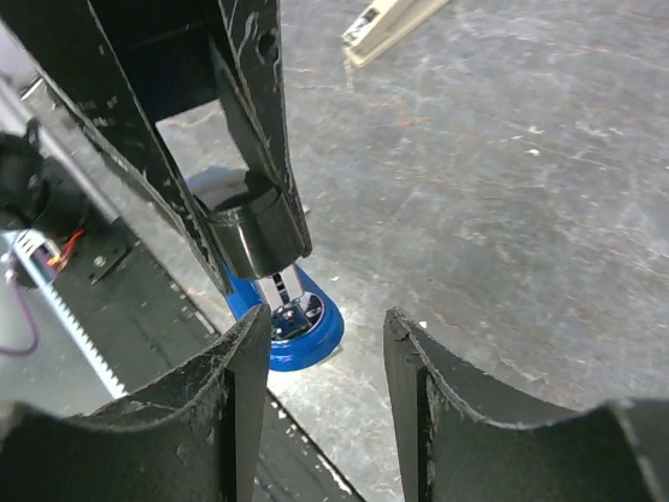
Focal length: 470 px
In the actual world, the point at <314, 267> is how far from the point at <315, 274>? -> roughly 8 millimetres
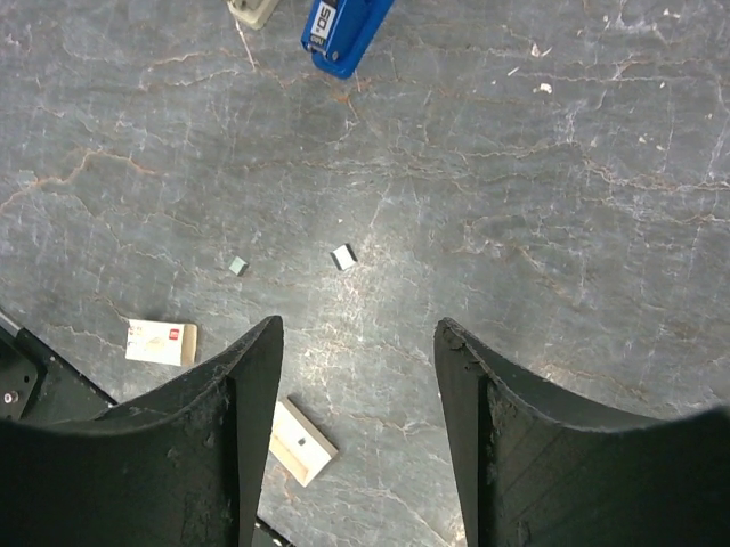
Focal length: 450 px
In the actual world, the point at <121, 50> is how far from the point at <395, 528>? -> roughly 438 millimetres
